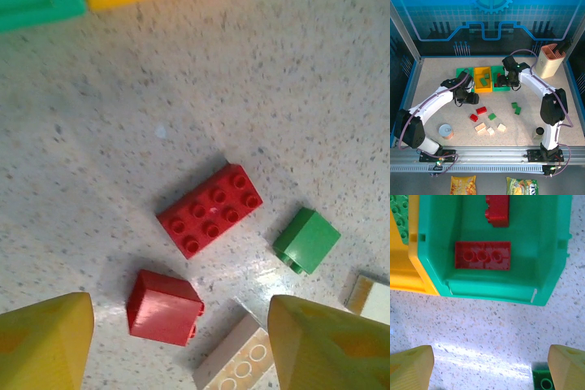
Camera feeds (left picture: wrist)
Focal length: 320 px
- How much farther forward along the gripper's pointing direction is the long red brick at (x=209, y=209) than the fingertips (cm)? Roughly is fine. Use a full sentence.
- The fingertips would draw even with the long red brick at (x=209, y=209) after a forward move of 11 centimeters.
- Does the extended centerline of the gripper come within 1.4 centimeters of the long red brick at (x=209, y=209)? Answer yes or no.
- no
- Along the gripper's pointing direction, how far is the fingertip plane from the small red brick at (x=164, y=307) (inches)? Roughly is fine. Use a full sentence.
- For the fingertips to be even with the small red brick at (x=164, y=307), the arm must advance 3 inches.
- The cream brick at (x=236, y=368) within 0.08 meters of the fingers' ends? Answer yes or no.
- no
